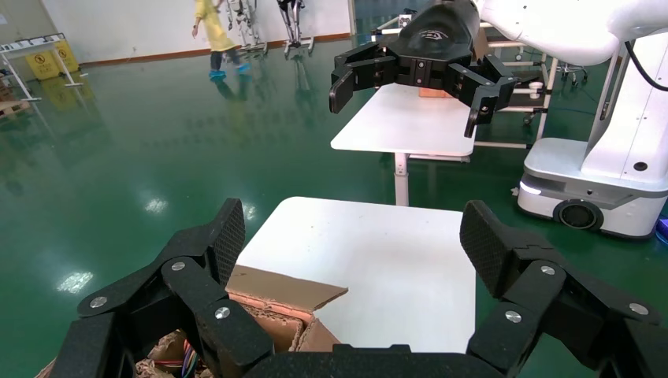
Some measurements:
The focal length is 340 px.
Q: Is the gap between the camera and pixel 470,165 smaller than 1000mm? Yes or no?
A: No.
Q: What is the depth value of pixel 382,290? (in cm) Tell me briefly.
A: From where the picture was taken, pixel 382,290 is about 75.2cm away.
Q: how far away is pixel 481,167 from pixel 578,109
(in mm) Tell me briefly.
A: The 3D distance between pixel 578,109 and pixel 481,167 comes to 1251mm.
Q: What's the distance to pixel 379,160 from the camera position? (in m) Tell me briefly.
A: The distance between the lens and pixel 379,160 is 2.593m.
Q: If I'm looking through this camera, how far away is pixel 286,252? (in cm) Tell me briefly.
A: Seen from the camera, pixel 286,252 lies at a depth of 86.2cm.
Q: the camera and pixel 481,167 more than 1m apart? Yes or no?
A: Yes.
